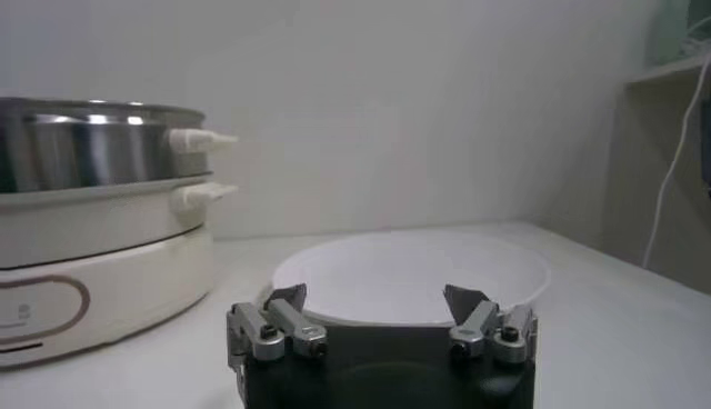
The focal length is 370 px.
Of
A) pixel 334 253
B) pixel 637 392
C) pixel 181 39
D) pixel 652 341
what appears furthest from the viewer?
pixel 181 39

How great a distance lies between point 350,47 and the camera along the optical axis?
2.246 ft

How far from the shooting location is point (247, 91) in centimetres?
69.5

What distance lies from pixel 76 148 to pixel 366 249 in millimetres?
369

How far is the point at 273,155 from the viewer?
0.717 metres

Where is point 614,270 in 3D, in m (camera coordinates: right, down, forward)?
(0.321, 0.077, 0.459)

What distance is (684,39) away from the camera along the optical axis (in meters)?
0.630

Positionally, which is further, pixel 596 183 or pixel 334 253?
pixel 596 183

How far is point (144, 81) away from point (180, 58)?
3.21 inches

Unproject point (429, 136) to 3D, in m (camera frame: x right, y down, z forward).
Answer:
(0.137, -0.143, 0.724)

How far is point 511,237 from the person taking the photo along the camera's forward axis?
2.092 ft

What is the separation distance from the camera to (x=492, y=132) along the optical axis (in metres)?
0.729

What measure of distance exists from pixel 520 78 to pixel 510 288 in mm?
478

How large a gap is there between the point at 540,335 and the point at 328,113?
53.3cm

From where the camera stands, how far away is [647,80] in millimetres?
685

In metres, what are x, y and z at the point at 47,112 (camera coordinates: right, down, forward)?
(-0.255, -0.078, 0.299)

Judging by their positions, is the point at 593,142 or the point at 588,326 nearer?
the point at 588,326

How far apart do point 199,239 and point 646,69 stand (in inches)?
33.94

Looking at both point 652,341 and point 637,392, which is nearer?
point 637,392

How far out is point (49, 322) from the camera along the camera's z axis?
306mm

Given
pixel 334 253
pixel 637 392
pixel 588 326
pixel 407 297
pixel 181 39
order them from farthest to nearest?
pixel 181 39 > pixel 334 253 > pixel 407 297 > pixel 588 326 > pixel 637 392

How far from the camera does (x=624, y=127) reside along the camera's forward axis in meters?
0.742

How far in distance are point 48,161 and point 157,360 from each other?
0.188 m
